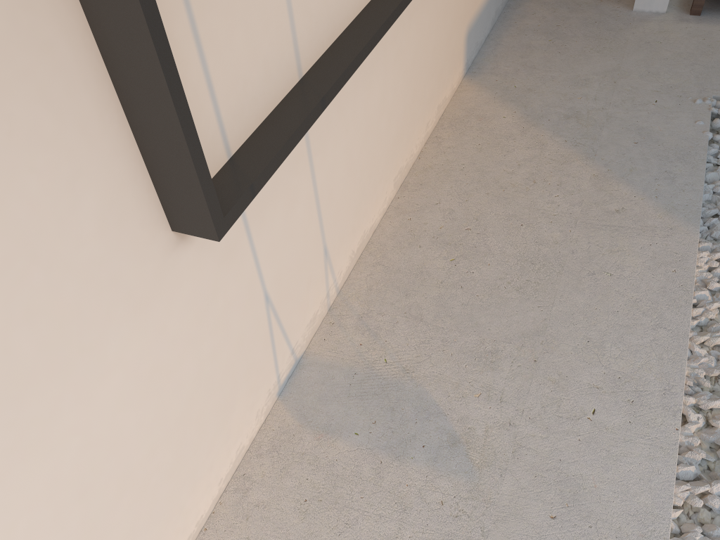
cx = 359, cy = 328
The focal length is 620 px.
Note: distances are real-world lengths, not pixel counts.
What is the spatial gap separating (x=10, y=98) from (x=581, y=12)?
3.29 metres

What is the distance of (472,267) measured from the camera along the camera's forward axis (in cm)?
212

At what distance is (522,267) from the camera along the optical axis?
6.88 ft

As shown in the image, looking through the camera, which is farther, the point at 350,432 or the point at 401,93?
the point at 401,93

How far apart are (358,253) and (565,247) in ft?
2.35

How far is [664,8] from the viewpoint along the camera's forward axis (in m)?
3.20

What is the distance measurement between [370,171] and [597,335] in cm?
90

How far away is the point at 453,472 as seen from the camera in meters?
1.63

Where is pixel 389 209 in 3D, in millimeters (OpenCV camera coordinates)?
(111, -454, 2356)

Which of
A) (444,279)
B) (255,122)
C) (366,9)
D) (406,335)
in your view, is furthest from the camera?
(444,279)

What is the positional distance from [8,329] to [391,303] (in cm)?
130

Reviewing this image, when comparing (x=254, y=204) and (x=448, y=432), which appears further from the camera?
(x=448, y=432)

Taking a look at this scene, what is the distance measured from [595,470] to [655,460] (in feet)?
0.52

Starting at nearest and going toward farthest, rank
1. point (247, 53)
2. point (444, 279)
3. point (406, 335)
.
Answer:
point (247, 53) → point (406, 335) → point (444, 279)

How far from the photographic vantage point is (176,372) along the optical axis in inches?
51.4

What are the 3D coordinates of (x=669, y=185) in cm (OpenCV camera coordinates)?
(115, -53, 231)

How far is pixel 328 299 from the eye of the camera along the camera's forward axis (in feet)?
6.61

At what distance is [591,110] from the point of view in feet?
8.80

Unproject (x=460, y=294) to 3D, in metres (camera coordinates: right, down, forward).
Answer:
(0.33, -0.11, 2.04)

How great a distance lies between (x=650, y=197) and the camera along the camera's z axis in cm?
228

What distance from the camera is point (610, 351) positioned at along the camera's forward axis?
1841 millimetres

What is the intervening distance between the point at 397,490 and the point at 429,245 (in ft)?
3.11

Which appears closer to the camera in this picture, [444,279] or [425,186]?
[444,279]
